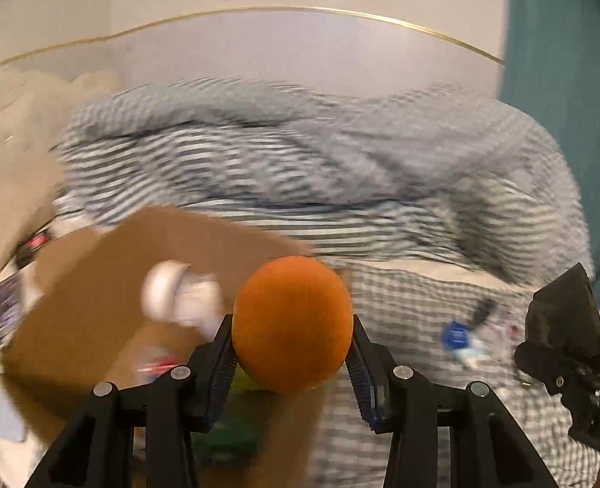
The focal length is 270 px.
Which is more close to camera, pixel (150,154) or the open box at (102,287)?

open box at (102,287)

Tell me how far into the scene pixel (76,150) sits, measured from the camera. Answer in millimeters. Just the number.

346

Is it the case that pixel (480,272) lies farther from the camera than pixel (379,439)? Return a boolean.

true

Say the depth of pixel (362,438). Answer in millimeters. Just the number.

242

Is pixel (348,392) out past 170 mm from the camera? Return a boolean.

true

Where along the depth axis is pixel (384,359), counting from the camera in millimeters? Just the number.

83

